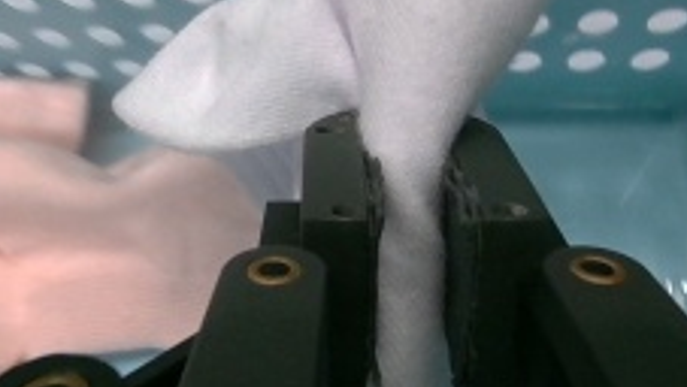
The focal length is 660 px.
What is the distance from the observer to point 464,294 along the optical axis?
8.2 centimetres

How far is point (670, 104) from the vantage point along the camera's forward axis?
6.71 inches

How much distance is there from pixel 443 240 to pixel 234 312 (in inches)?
1.41

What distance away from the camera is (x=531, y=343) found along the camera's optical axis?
0.256ft

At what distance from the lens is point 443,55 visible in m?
0.087

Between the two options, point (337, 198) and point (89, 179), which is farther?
point (89, 179)

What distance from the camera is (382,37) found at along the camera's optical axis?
0.090 meters

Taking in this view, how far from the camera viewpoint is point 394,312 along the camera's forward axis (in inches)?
3.55

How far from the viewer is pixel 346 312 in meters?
0.080

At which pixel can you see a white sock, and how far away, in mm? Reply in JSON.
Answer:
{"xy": [416, 28], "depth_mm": 87}

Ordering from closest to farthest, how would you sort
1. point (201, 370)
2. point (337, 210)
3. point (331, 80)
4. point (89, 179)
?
1. point (201, 370)
2. point (337, 210)
3. point (331, 80)
4. point (89, 179)

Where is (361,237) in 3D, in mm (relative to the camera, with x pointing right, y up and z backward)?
(2, -5, -77)

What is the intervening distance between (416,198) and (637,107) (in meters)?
0.109

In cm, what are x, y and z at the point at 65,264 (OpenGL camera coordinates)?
(-7.2, -1.8, -17.3)

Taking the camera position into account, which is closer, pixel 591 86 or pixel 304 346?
pixel 304 346

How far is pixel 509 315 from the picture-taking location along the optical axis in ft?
0.261

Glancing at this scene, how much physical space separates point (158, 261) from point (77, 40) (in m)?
0.061
